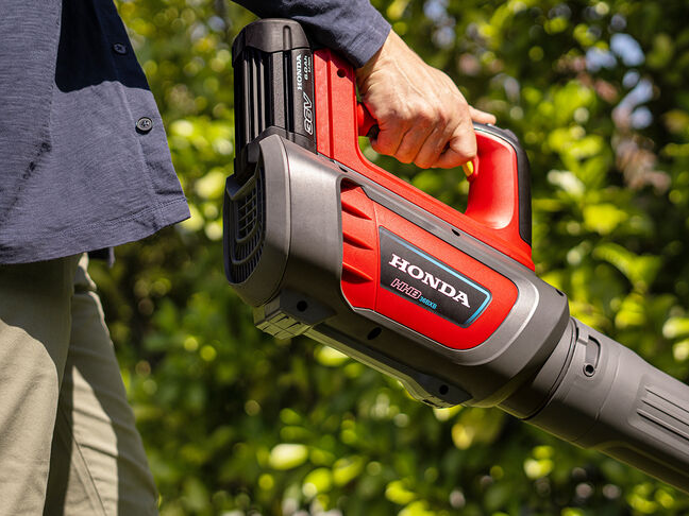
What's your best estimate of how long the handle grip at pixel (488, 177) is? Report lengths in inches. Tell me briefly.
Looks like 6.6 inches.
